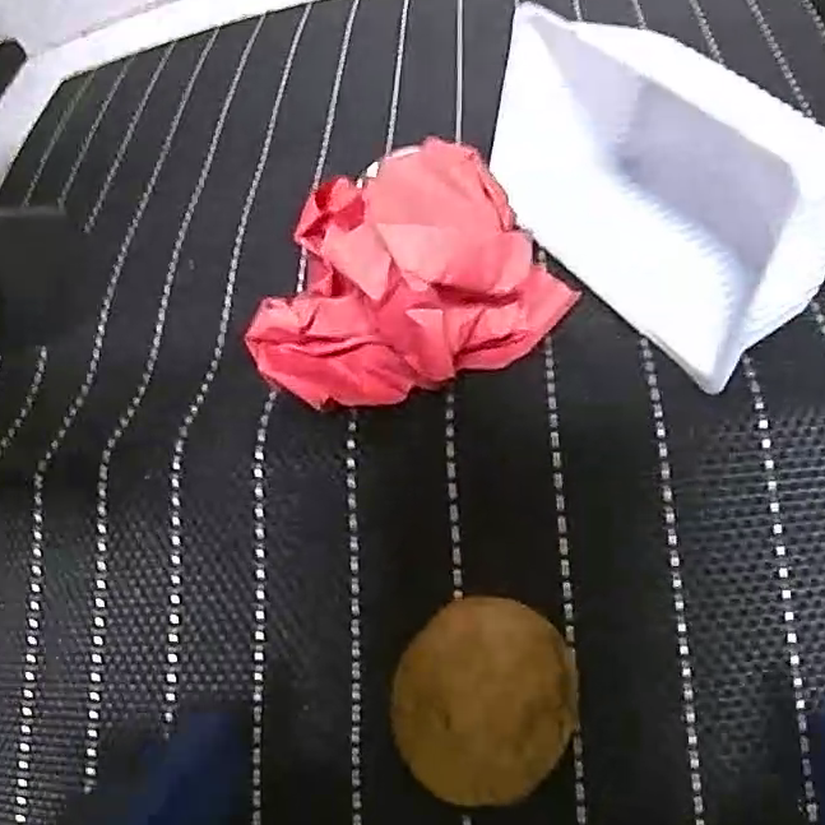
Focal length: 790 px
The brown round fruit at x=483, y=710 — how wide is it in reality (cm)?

3.2 centimeters

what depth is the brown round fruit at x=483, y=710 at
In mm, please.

123 millimeters

